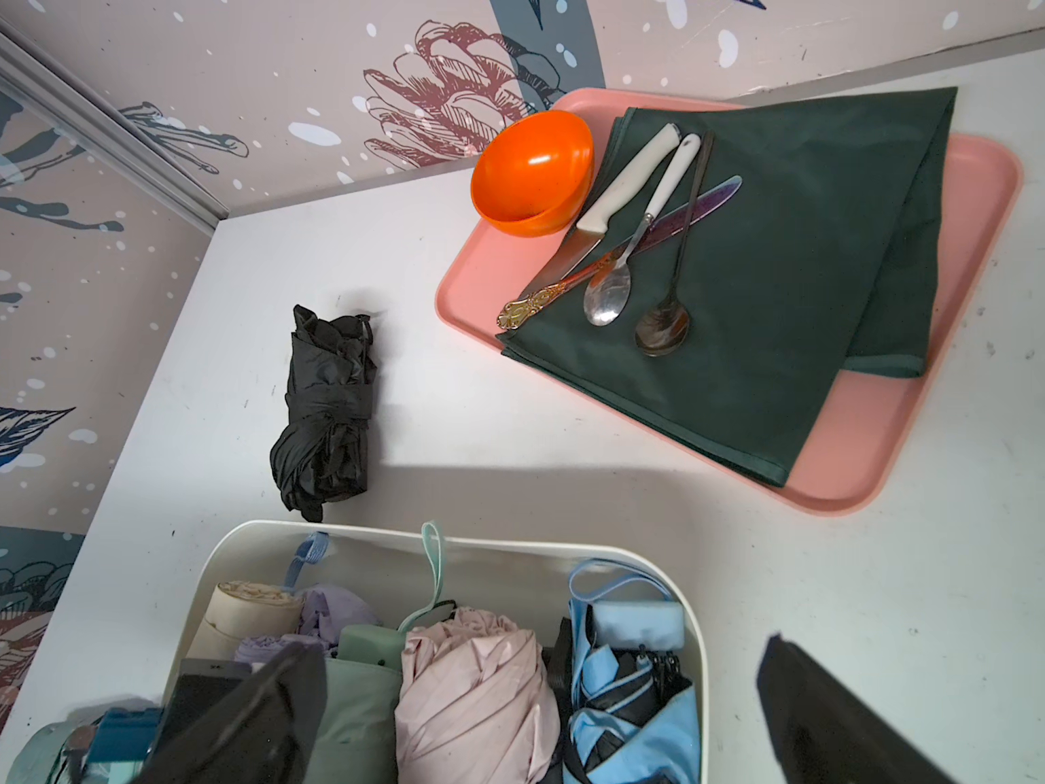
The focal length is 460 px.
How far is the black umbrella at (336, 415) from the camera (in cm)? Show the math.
Physical size ≈ 7.1 cm
Opposite edges: (287, 411), (370, 419)
Size in the image = √((370 - 287)² + (419 - 411)²) = 83 px
Depth = focal length × physical size / size in the image = 460 × 7.1 / 83 = 39.3 cm
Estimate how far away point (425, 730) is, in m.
0.215
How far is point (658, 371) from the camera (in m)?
0.341
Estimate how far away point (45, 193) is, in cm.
56.0
